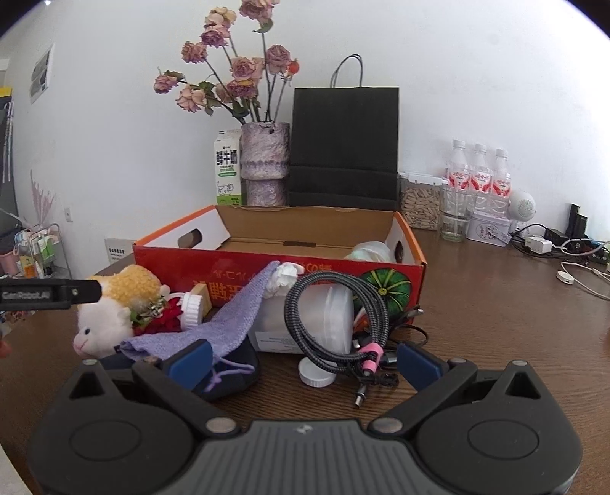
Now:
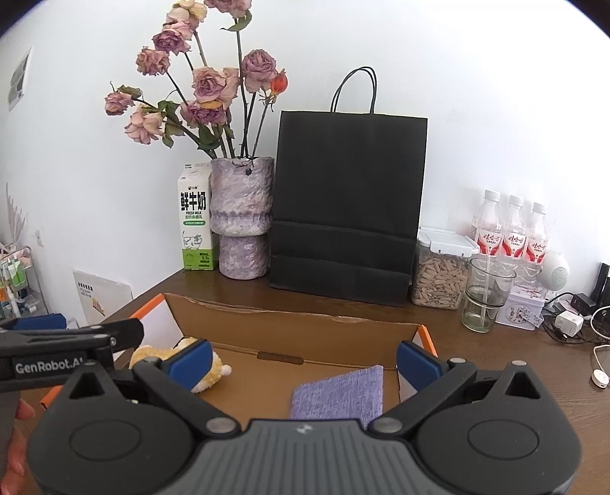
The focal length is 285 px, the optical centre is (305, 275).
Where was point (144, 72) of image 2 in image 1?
[187, 60]
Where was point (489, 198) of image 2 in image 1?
[457, 145]
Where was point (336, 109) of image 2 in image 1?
[334, 85]
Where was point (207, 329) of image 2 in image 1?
[246, 228]
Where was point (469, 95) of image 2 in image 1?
[437, 70]
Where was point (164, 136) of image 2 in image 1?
[206, 107]
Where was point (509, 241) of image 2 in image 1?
[476, 178]
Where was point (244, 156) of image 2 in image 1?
[268, 121]
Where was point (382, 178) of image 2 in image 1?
[369, 131]
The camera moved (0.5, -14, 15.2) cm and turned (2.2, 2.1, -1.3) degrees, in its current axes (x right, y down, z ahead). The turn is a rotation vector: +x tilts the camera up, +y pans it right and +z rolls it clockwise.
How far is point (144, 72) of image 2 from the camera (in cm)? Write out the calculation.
In image 1: (187, 60)
Lens distortion: too large to triangulate
Estimated depth ~ 36.6 cm
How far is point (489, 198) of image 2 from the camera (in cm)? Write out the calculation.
In image 1: (457, 145)
Lens distortion: too large to triangulate
Estimated depth ~ 44.7 cm
